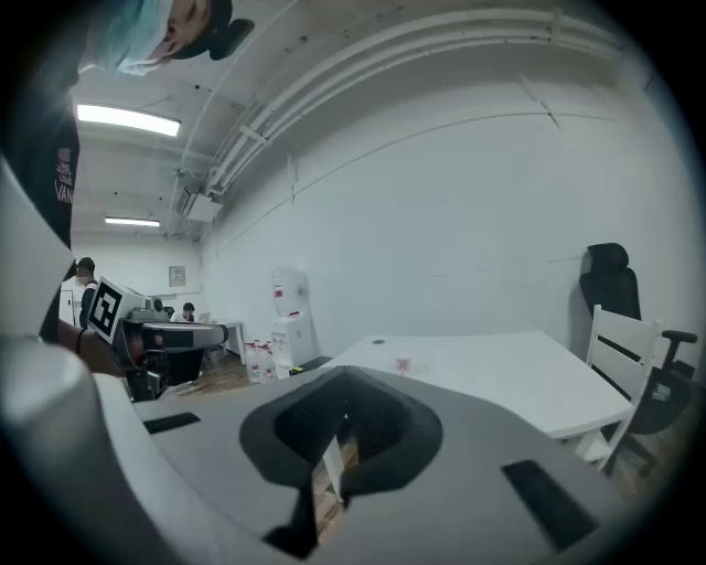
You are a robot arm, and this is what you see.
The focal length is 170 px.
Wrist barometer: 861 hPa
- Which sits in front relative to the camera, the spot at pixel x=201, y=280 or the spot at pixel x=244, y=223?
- the spot at pixel x=244, y=223
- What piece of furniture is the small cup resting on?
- The small cup is on the white table.
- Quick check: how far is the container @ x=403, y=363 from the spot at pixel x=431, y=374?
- 10 centimetres
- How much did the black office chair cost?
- The photo can't show that.
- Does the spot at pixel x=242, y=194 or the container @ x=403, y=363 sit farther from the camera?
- the spot at pixel x=242, y=194
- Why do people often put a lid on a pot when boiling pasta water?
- A lid keeps the heat in, so the water boils sooner.
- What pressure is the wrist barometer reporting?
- The wrist barometer reports 861 hPa.
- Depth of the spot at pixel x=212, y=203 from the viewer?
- 226 centimetres
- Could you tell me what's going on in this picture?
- A fisheye view from a gripper shows a white-walled room with a table, chairs, a water dispenser and a few people, one of them masked and close to the camera.
